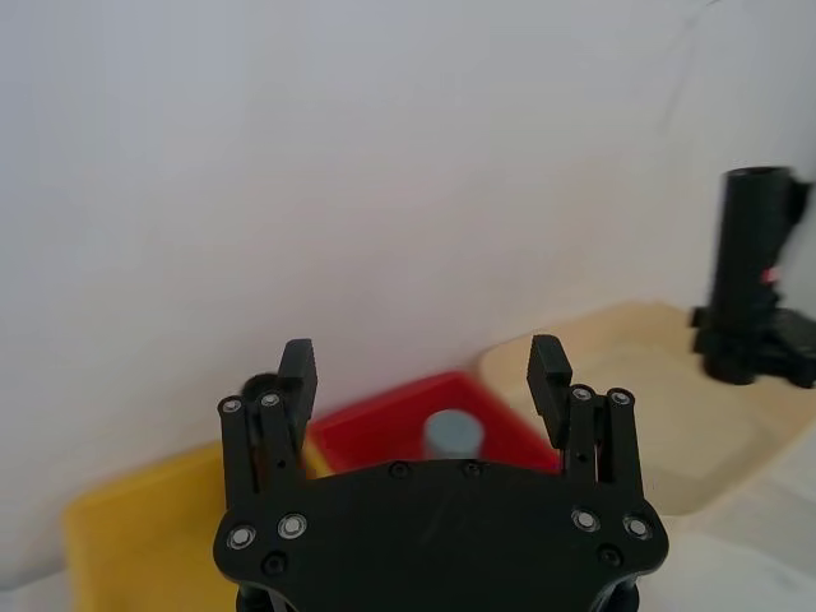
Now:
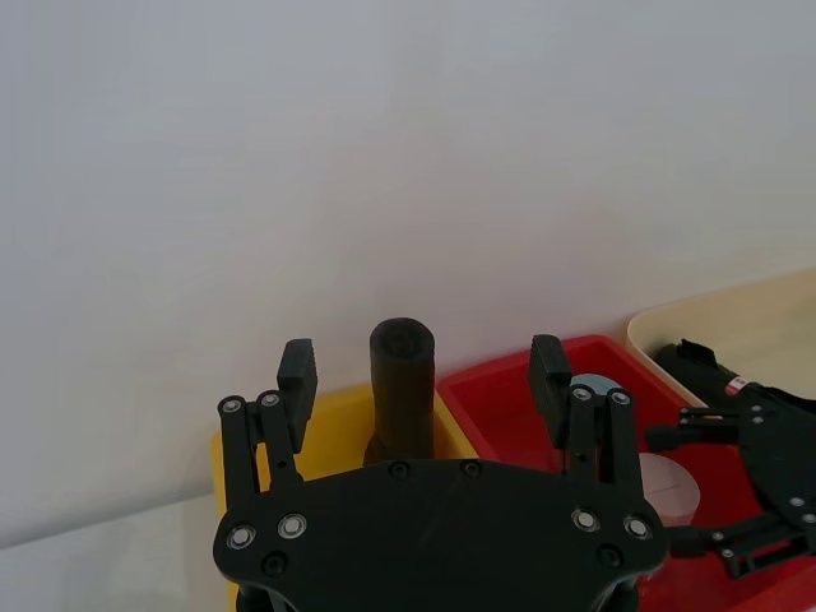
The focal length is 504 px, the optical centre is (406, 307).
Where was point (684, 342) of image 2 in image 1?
hidden
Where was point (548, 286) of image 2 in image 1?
[410, 332]
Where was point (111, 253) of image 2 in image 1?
out of view
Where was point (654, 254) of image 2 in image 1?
[501, 299]
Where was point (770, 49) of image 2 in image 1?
[580, 134]
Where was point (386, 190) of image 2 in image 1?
[255, 251]
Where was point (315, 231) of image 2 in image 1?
[182, 291]
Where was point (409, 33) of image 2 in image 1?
[275, 111]
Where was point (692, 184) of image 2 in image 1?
[529, 240]
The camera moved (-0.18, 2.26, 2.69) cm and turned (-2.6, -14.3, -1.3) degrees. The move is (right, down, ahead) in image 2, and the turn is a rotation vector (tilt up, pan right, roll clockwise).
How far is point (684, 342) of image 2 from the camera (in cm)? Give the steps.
Same point in image 1: hidden, so can't triangulate
Estimated depth ~ 51.5 cm
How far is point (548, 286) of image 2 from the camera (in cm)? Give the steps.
Same point in image 1: (410, 332)
Lens distortion: small
Without the rotation = (410, 332) rotated by (2.6, 14.3, 1.3) degrees = (538, 311)
Shift in y = 311 - 286 = 25 px
Pixels from centre = 311 - 307 = 4 px
Depth = (focal length * move down - pixels from centre * move ahead) / shift = (504 * 2.26 - 4 * 2.69) / 25 = (1139.04 - 10.76) / 25 = 1128.28 / 25 = 45.1 cm
